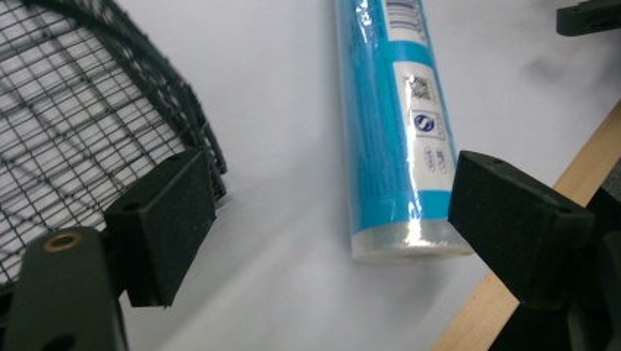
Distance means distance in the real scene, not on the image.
| Euclidean point (506,266)–point (273,50) | 21.3 cm |
| Euclidean point (511,152)–point (34,256) | 26.1 cm |
| Euclidean point (311,60)–point (393,316) | 18.3 cm |
| closest to lens, point (511,152) or point (34,256) | Point (34,256) |
| point (393,316) depth (from camera) | 17.8 cm |
| closest to lens, point (273,50) or point (506,266) | Point (506,266) |
| lens-to-point (32,29) distance | 21.7 cm |
